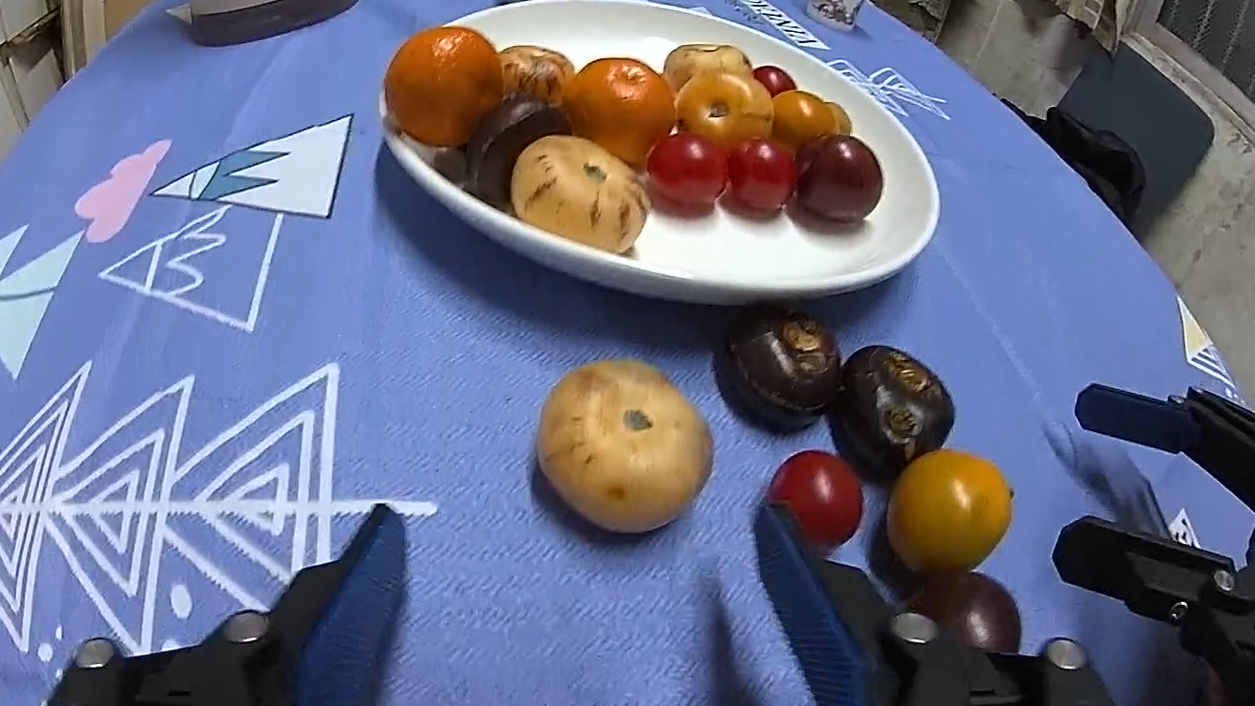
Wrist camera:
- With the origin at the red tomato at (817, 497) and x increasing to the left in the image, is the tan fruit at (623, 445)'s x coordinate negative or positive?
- Positive
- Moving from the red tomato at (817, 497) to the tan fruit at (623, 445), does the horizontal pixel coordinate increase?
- No
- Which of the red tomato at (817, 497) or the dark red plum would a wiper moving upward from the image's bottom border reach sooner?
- The dark red plum
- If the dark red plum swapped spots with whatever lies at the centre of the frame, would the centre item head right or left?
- Right
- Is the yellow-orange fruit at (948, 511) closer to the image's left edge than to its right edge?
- No
